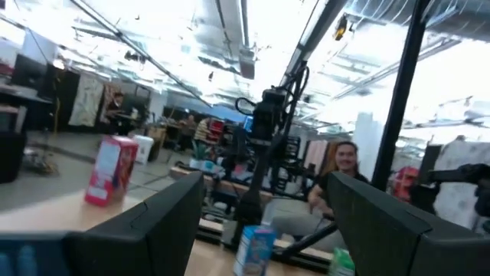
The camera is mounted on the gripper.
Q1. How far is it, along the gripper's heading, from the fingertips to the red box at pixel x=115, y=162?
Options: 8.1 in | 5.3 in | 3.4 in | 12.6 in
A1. 12.6 in

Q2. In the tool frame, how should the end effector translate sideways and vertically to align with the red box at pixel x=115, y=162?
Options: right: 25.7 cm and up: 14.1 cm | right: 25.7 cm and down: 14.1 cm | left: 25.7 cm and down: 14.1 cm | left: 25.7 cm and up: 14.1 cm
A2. left: 25.7 cm and down: 14.1 cm

